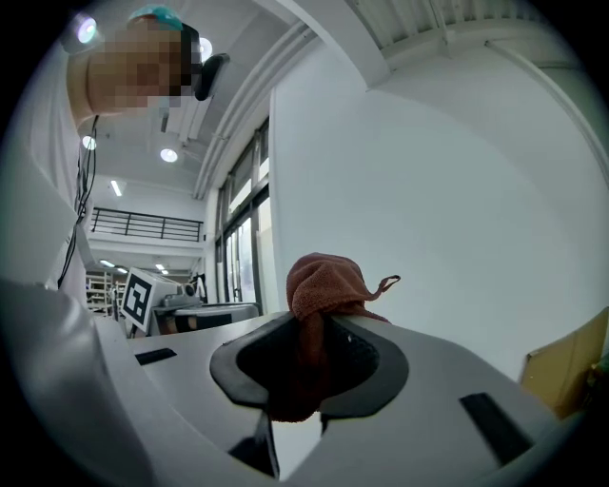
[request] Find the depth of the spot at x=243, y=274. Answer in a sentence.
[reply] The spot at x=243, y=274 appears at a camera distance of 7 feet.
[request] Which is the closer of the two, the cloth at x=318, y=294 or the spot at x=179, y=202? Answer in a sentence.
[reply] Comparing how far the cloth at x=318, y=294 and the spot at x=179, y=202 are from the camera, the nearer is the cloth at x=318, y=294.
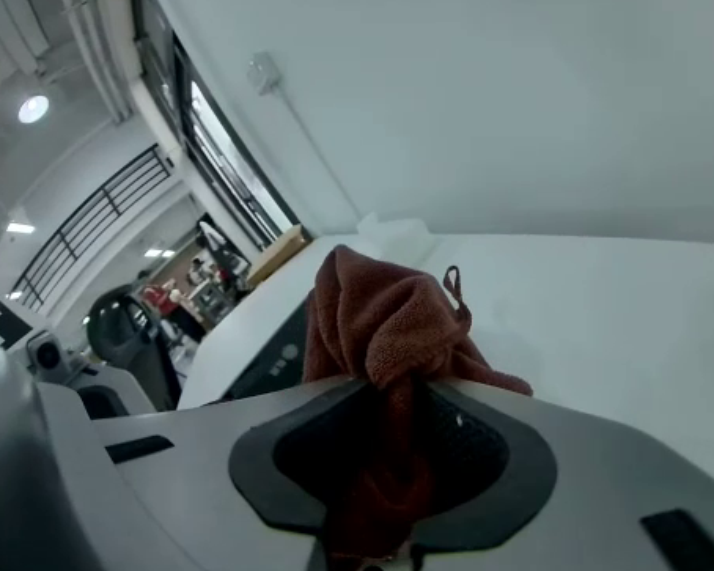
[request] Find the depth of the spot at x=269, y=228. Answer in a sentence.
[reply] The spot at x=269, y=228 appears at a camera distance of 8 feet.
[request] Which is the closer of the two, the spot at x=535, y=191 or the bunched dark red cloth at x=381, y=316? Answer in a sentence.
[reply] Comparing how far the spot at x=535, y=191 and the bunched dark red cloth at x=381, y=316 are from the camera, the nearer is the bunched dark red cloth at x=381, y=316.
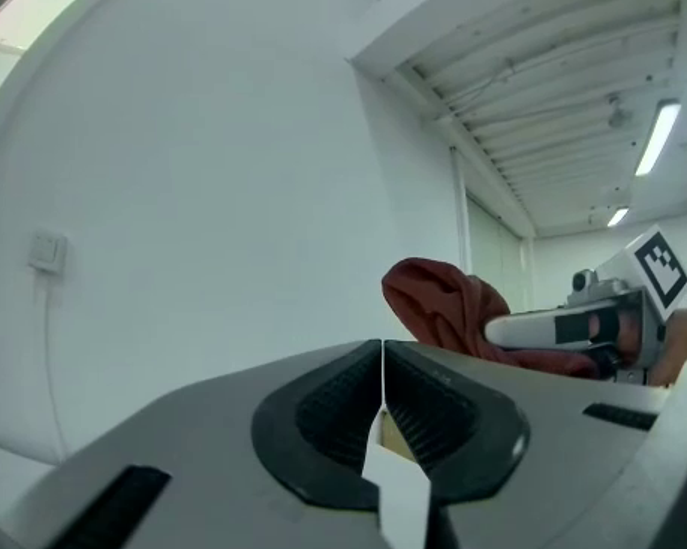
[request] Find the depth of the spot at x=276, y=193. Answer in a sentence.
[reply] The spot at x=276, y=193 appears at a camera distance of 2 feet.
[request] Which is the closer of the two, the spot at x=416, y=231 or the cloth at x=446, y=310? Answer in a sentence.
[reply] Comparing how far the spot at x=416, y=231 and the cloth at x=446, y=310 are from the camera, the nearer is the cloth at x=446, y=310.
